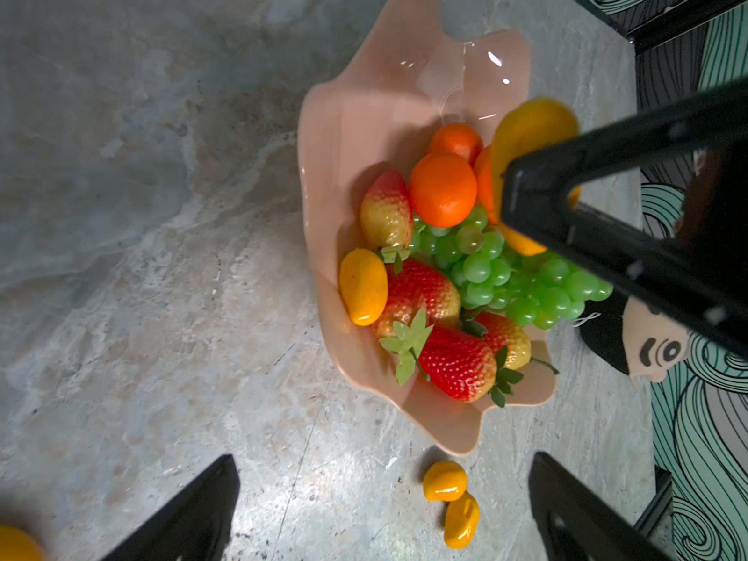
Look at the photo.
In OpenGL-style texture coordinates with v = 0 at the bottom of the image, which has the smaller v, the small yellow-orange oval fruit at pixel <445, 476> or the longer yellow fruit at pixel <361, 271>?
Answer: the small yellow-orange oval fruit
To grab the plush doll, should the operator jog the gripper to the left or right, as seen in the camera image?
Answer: right
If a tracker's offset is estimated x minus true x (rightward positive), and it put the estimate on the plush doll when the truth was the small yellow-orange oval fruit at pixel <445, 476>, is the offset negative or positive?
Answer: positive
